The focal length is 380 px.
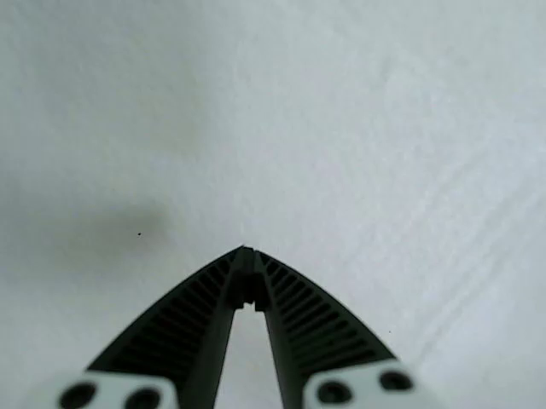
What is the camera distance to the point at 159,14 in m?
0.14

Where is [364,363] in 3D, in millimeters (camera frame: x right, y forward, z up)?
(19, 80, -33)

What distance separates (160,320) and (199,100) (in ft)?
0.28

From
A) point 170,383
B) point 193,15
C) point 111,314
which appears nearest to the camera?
point 170,383

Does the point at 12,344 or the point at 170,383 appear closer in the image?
the point at 170,383

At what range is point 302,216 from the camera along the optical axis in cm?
16.3

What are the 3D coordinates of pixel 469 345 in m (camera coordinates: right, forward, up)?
(0.095, 0.186, -0.068)

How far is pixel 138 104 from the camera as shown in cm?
14.7

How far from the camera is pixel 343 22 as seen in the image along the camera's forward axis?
0.446 feet

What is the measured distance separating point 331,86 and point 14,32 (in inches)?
4.60

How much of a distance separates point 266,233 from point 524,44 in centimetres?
11.9

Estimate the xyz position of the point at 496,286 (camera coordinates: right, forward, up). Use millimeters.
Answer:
(101, 174, -37)

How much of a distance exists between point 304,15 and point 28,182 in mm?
128

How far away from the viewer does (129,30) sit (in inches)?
5.44

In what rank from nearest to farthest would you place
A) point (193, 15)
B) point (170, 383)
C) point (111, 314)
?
1. point (170, 383)
2. point (193, 15)
3. point (111, 314)

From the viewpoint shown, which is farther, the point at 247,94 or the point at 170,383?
the point at 247,94

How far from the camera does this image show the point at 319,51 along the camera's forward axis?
139 millimetres

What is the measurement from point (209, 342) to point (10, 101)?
4.96 inches

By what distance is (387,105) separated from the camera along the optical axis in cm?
14.6

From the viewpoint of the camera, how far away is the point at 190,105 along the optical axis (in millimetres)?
147

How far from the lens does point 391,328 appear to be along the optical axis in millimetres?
184

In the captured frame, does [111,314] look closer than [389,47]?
No

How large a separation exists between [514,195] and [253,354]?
5.39 inches
